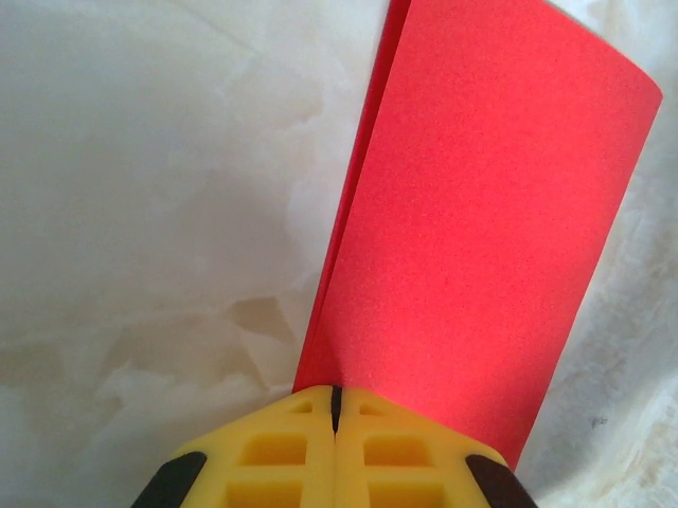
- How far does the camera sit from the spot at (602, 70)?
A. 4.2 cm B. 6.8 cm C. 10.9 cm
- C
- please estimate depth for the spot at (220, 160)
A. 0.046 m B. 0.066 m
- B
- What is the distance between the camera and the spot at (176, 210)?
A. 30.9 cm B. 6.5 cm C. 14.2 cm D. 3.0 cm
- B
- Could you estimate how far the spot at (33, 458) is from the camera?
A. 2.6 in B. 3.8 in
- A
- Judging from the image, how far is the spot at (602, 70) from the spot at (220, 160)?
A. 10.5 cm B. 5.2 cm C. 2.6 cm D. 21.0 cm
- A
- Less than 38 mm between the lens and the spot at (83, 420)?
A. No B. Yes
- A
